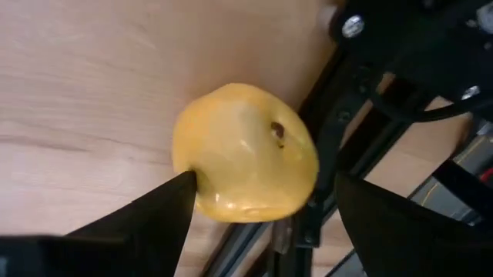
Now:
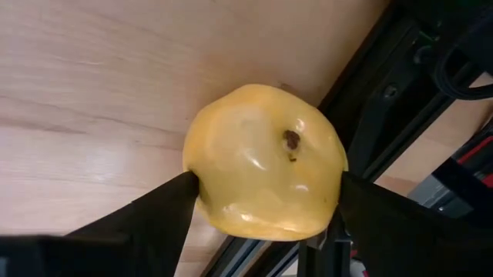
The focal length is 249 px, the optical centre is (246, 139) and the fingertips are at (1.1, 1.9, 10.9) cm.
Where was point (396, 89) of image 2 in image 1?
[348, 113]
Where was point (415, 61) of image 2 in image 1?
[361, 90]
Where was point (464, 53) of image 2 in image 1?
[408, 81]
